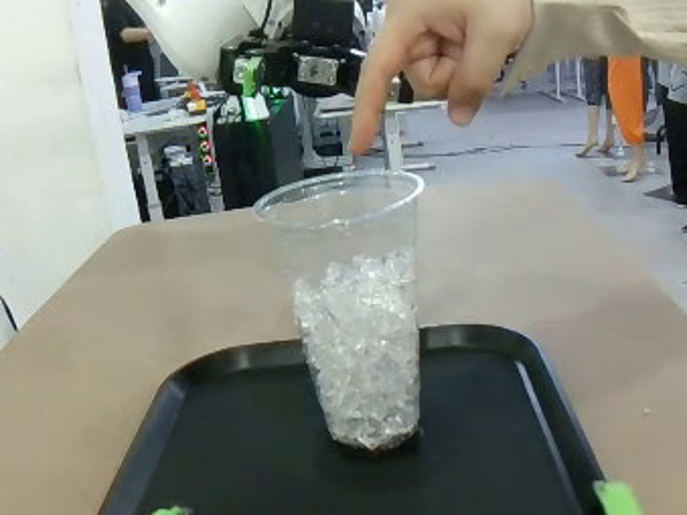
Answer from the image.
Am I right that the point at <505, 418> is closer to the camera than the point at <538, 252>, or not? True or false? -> True
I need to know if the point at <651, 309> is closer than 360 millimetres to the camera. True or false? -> False
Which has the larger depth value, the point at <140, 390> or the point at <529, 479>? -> Seen from the camera, of the point at <140, 390> and the point at <529, 479> the further one is the point at <140, 390>.
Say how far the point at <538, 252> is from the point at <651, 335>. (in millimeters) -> The distance separating the point at <538, 252> and the point at <651, 335> is roughly 193 millimetres.
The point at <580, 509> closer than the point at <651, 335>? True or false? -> True
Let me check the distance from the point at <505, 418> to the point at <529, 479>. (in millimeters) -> The direct distance between the point at <505, 418> and the point at <529, 479> works out to 59 millimetres.
